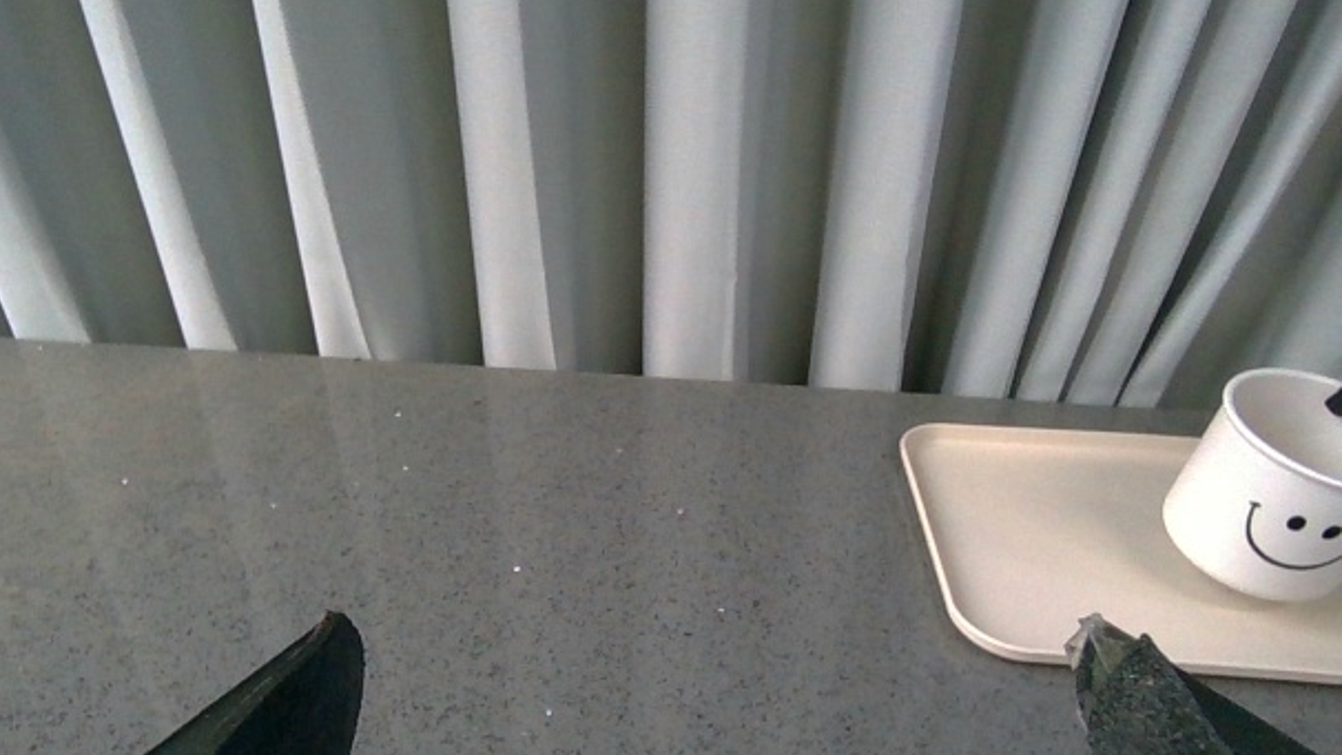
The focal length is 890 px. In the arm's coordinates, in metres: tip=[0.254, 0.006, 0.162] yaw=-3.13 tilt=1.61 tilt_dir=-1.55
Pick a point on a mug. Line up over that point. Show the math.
Mug: at (1256, 494)
Going straight down, the gripper lands: below the image
Error right in the image ≈ 0.285 m
Error up in the image ≈ 0.274 m
Image right, in the arm's axes = (cos(yaw), sin(yaw)) = (cos(-3.13), sin(-3.13)) = (-1.000, -0.012)
Image up, in the arm's axes = (-sin(yaw), cos(yaw)) = (0.012, -1.000)
Move = error right * image right + error up * image up = 0.285 * (-1.000, -0.012) + 0.274 * (0.012, -1.000) = (-0.282, -0.277) m
Goal = tip + move = (0.254, 0.006) + (-0.282, -0.277) = (-0.028, -0.271) m
Length of the move = sqrt((-0.282)^2 + (-0.277)^2) = 0.395 m
Lined up to begin with (within 0.02 m)? 0.395 >= 0.02, so no
